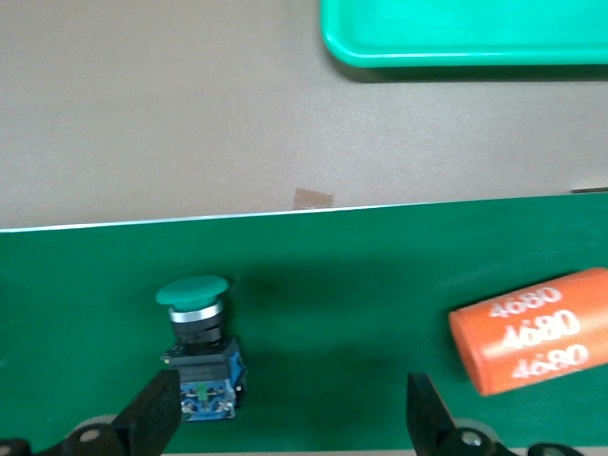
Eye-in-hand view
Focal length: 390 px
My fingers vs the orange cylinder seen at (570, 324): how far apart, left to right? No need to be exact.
right: 14 centimeters
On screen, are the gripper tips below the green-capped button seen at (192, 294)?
yes
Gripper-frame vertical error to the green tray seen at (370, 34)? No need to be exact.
up: 19 centimeters
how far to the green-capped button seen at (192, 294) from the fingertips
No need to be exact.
8 centimeters
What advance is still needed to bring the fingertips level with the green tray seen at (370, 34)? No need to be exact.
14 centimeters
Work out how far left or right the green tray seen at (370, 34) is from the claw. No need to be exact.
right: 5 centimeters
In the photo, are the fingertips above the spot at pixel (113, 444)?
yes
